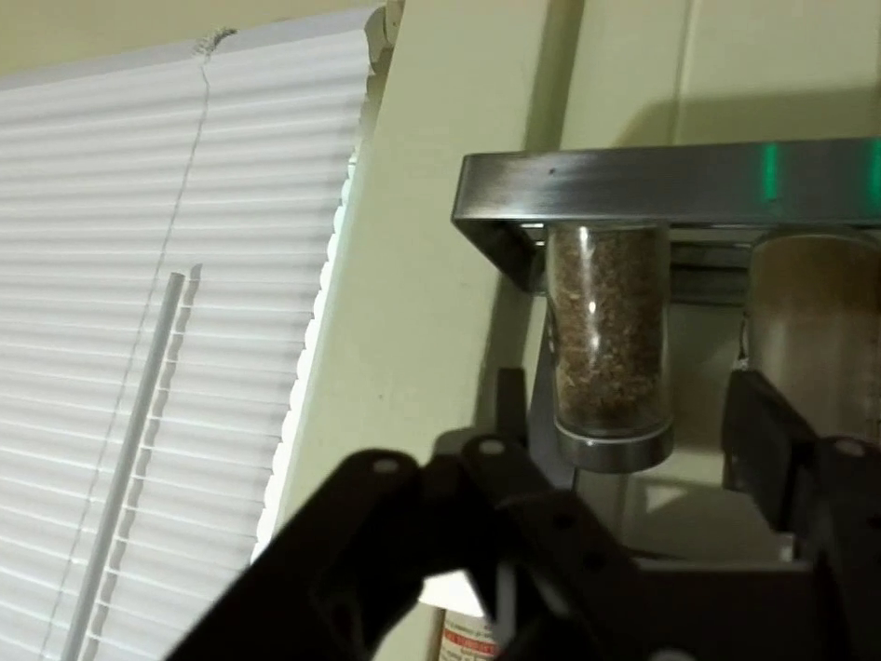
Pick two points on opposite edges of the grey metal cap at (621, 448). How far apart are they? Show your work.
Physical size ~ 4.2 cm
Edge pixels: (559, 449), (672, 448)
Size in pixels = sqrt((672 - 559)**2 + (449 - 448)**2) = 113 px
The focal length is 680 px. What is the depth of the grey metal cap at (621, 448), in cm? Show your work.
Distance = focal length * physical size / size in pixels = 680 * 4.2 / 113 = 25.3 cm
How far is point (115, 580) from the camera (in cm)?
46.9
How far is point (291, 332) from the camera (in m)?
0.469
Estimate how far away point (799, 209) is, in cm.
19.5
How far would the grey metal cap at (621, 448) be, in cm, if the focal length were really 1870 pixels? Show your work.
Distance = focal length * physical size / size in pixels = 1870 * 4.2 / 113 = 69.5 cm
